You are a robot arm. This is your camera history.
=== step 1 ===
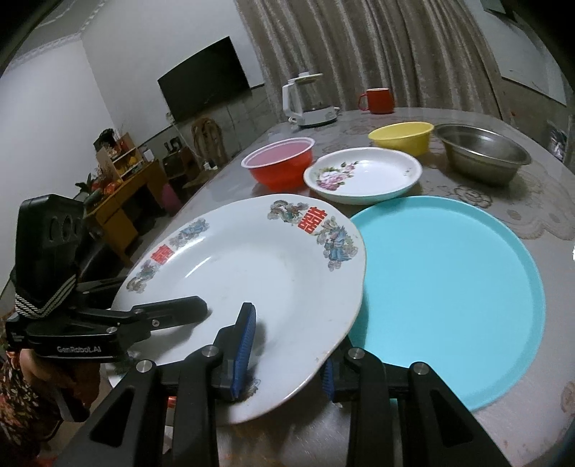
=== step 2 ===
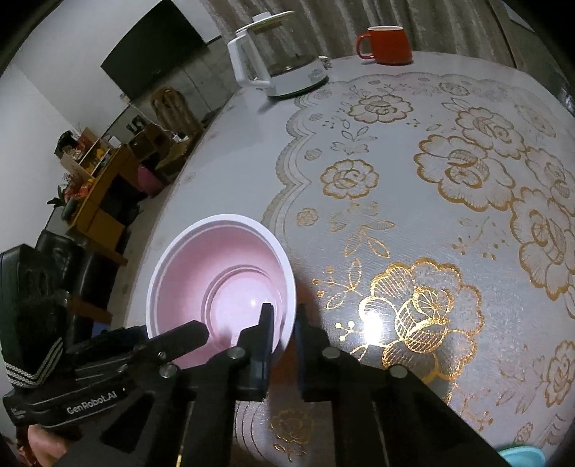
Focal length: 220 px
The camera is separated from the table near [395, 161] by 17.9 centimetres.
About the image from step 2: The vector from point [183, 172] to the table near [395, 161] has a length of 33.9 centimetres.
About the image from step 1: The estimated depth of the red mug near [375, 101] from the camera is 55.1 centimetres.
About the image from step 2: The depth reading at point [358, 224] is 16.8 centimetres.
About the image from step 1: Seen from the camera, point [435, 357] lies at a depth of 10.2 centimetres.
